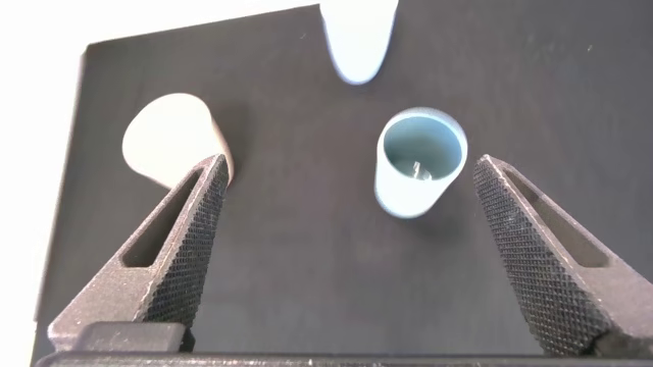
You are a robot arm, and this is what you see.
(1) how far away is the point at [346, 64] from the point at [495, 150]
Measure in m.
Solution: ~0.198 m
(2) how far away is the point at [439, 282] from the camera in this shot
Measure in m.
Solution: The point at [439, 282] sits about 0.323 m away.
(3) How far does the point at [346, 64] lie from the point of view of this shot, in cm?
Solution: About 39.8 cm.
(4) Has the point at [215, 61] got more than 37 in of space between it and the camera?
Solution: No.
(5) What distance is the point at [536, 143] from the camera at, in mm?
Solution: I'd say 366 mm.
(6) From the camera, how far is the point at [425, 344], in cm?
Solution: Roughly 30.4 cm from the viewpoint.
